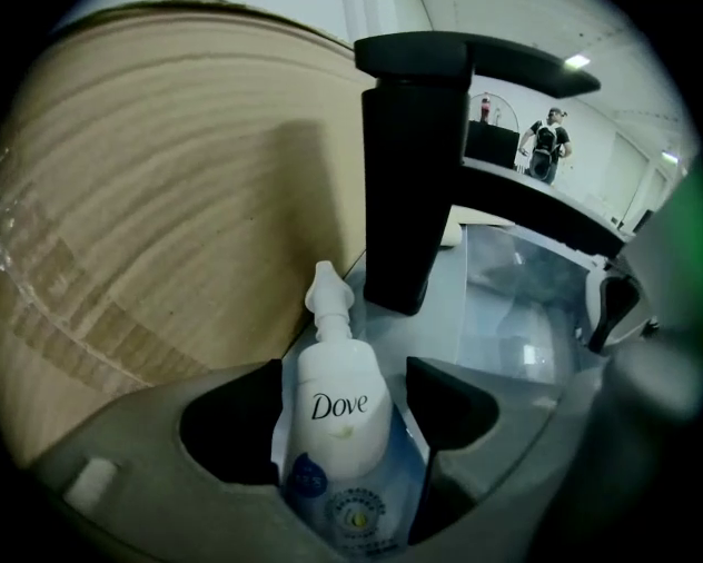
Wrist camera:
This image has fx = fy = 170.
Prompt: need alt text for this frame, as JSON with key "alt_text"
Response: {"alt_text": "Wrist camera view of a Dove pump bottle between two gripper jaws, next to cardboard, with a person in the background"}

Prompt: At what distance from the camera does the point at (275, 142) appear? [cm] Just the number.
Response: 6.3

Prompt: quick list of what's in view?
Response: pump bottle, gripper jaws, cardboard, black T-shaped object, person

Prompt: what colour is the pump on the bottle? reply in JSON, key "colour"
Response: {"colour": "white"}

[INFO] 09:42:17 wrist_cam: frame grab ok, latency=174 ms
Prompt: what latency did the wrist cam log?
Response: 174 ms

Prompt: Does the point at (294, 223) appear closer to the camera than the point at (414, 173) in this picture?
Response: nope

